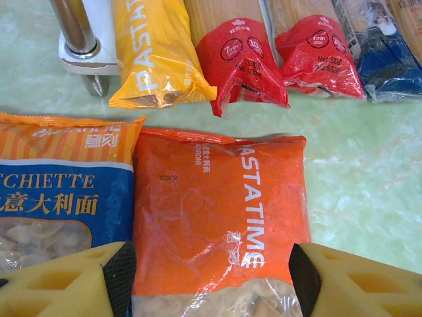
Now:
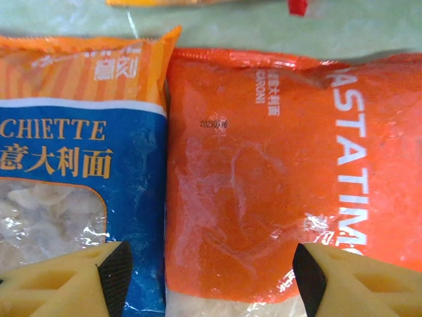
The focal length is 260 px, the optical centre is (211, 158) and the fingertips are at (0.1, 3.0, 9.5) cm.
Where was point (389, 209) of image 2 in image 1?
[276, 227]
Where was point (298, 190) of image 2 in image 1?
[222, 217]
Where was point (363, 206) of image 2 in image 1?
[261, 225]
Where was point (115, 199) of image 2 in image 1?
[99, 230]
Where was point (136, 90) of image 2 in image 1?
[116, 155]
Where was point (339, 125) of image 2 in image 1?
[245, 177]
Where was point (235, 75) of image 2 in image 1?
[181, 147]
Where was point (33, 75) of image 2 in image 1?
[35, 143]
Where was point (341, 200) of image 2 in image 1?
[248, 222]
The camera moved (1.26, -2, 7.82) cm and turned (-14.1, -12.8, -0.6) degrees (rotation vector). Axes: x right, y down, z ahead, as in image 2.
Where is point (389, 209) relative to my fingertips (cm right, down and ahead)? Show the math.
Same point in image 1: (276, 227)
Lens distortion: small
Without the rotation = (276, 227) rotated by (14.1, 12.8, 0.6) degrees = (339, 165)
Disparity in x = 339 − 389 = -50 px
Pixels from centre = 339 − 211 = 128 px
Depth = (focal length × move right − pixels from centre × move ahead) ÷ disparity = (260 × 1.26 − 128 × 7.82) ÷ (-50) = (327.6 − 1000.96) ÷ (-50) = -673.36 ÷ (-50) = 13.5 cm
Right of the camera = (x − centre x) × depth ÷ focal length = (389 − 211) × 13.5 ÷ 260 = 9.2 cm
Down from the camera = (y − centre y) × depth ÷ focal length = (209 − 158) × 13.5 ÷ 260 = 2.6 cm
Offset = (right, down, depth) − fingertips = (9.2, 2.6, 13.5) − (0.1, 3.0, 9.5) = (9.1, -0.4, 4.0) cm
Between the fingers? no
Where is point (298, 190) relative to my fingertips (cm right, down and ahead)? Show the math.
Same point in image 1: (222, 217)
Lens distortion: small
Without the rotation = (222, 217) rotated by (14.1, 12.8, 0.6) degrees = (281, 153)
Disparity in y = 153 − 190 = -37 px
Pixels from centre = 153 − 158 = -5 px
Depth = (focal length × move down − pixels from centre × move ahead) ÷ disparity = (260 × (-2) − (-5) × 7.82) ÷ (-37) = (-520 − (-39.1)) ÷ (-37) = -480.9 ÷ (-37) = 13.0 cm
Right of the camera = (x − centre x) × depth ÷ focal length = (298 − 211) × 13.0 ÷ 260 = 4.3 cm
Down from the camera = (y − centre y) × depth ÷ focal length = (190 − 158) × 13.0 ÷ 260 = 1.6 cm
Offset = (right, down, depth) − fingertips = (4.3, 1.6, 13.0) − (0.1, 3.0, 9.5) = (4.2, -1.4, 3.5) cm
Between the fingers? no
